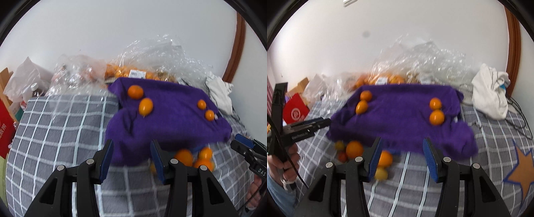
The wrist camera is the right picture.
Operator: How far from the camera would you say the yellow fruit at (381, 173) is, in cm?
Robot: 14.9
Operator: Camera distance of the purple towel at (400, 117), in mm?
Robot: 263
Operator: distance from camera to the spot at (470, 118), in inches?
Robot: 9.0
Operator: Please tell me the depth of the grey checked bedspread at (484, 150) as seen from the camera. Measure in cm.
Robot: 15.3
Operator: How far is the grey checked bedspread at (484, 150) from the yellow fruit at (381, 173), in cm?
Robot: 20.6
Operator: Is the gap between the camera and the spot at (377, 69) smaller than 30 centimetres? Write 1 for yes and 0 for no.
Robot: 0
